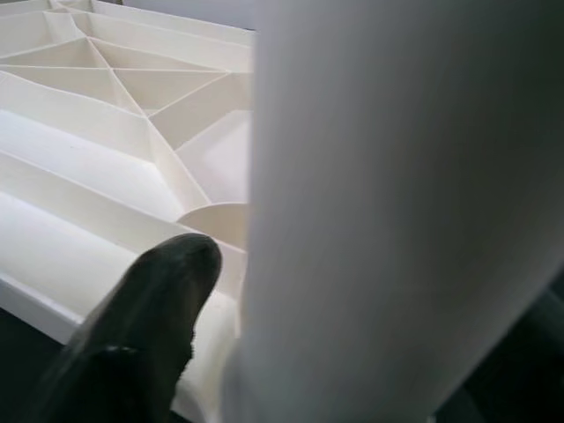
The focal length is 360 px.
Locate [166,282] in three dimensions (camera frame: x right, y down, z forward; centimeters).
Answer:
(-2.2, 1.4, 6.8)

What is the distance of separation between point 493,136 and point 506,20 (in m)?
0.01

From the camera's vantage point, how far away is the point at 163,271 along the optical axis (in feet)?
0.23

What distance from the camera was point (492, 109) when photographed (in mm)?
44

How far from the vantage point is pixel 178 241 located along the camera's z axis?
0.08m

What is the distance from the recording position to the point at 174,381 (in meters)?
0.07

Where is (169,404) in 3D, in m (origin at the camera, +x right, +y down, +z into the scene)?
(-0.021, 0.036, 0.065)

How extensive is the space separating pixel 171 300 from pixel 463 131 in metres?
0.06

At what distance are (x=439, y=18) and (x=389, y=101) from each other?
1.0 centimetres

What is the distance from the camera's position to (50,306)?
0.353ft

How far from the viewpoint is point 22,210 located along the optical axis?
155 mm

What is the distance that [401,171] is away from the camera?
0.166 feet

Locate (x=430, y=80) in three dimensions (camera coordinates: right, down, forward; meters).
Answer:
(0.019, -0.016, 0.045)

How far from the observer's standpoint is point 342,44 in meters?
0.05

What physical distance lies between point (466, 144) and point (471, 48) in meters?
0.01

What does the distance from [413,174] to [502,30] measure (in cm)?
2.0

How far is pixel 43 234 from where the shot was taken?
0.14 m

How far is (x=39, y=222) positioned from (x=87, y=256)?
3.4 cm
